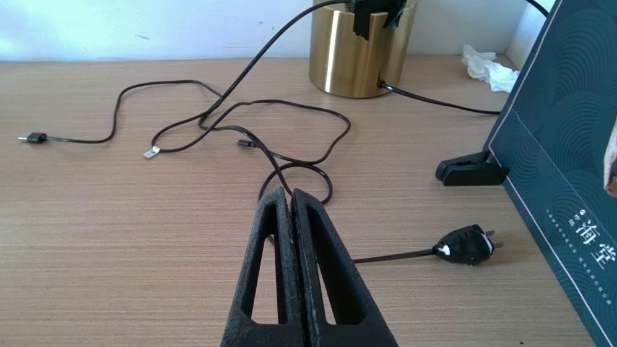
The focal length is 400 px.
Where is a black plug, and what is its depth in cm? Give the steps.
Location: (466, 247)
Opposite edges: (441, 258), (492, 235)
Size in the image = √((492 − 441)² + (258 − 235)²) = 56 px
Actual size ≈ 4.7 cm
Depth = focal length × actual size ÷ size in the image = 400 × 4.7 ÷ 56 = 33.6 cm
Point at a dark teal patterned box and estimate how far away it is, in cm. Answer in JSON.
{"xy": [568, 140], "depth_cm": 30.5}
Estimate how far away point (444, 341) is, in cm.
28.4
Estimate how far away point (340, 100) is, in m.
0.494
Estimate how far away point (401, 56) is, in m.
0.469
